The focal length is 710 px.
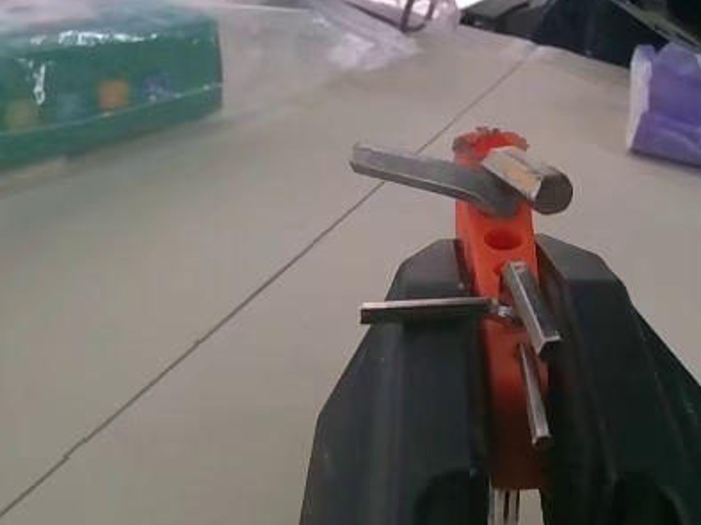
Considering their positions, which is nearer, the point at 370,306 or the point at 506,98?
the point at 370,306

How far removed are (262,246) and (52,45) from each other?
174mm

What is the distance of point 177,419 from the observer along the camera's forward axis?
28.9cm

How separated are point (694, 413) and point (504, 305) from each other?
0.88 inches

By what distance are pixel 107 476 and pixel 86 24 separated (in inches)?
11.48

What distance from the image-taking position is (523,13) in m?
0.744

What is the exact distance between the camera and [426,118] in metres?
0.530

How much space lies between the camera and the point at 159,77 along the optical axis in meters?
0.466

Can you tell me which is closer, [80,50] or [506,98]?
[80,50]

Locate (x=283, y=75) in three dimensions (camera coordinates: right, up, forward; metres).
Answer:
(-0.052, 0.149, 0.554)

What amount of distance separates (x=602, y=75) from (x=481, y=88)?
0.144 meters

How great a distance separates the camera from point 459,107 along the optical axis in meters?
0.555

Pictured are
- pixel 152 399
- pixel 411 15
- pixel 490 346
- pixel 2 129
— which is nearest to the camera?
pixel 490 346

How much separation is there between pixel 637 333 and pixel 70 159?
43.3 centimetres

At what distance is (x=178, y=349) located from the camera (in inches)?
12.56

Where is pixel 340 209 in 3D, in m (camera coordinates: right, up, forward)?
(-0.005, 0.032, 0.417)

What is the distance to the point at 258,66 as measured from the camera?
544 mm

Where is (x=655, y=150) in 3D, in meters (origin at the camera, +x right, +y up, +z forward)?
(0.233, 0.085, 0.505)

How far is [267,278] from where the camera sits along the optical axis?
1.185 ft

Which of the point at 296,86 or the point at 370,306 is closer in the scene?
the point at 370,306

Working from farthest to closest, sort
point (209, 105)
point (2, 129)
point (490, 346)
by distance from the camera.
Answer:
1. point (209, 105)
2. point (2, 129)
3. point (490, 346)

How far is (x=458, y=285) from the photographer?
0.079 metres

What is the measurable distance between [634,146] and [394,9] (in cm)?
26.8
